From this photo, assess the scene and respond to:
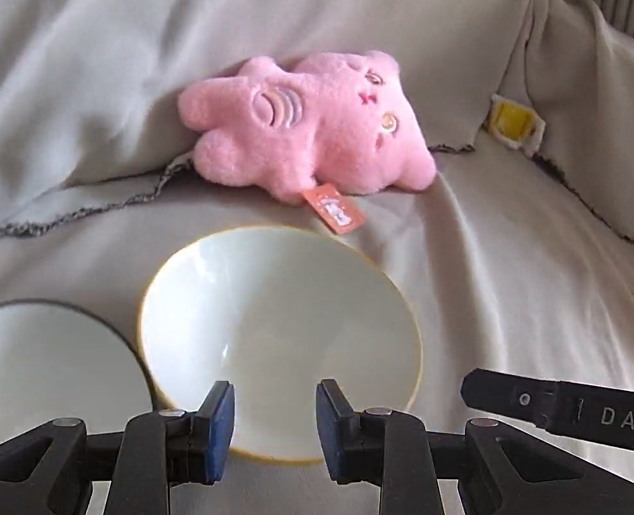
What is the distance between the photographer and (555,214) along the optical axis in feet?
1.724

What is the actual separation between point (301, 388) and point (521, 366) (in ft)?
0.585

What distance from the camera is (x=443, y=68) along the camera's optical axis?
57.3cm

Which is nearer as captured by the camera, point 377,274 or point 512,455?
point 512,455

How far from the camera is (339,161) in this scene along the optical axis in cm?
42.5

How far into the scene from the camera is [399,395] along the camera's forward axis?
0.803ft

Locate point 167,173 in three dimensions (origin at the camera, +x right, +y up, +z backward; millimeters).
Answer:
(-128, 73, -396)

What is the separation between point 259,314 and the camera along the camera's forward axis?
304 mm

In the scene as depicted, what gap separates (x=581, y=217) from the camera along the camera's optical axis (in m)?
0.540

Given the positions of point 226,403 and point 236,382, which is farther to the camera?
point 236,382

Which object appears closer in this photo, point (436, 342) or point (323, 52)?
point (436, 342)

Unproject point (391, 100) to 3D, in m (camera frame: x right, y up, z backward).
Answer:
(0.072, 0.148, -0.437)

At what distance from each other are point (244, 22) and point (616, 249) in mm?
491

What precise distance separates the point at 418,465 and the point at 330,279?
222 millimetres

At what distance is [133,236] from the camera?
36.4 cm

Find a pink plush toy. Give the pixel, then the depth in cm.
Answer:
(311, 127), 40.4 cm

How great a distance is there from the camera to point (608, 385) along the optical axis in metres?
0.356

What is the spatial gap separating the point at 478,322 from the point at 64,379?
294mm
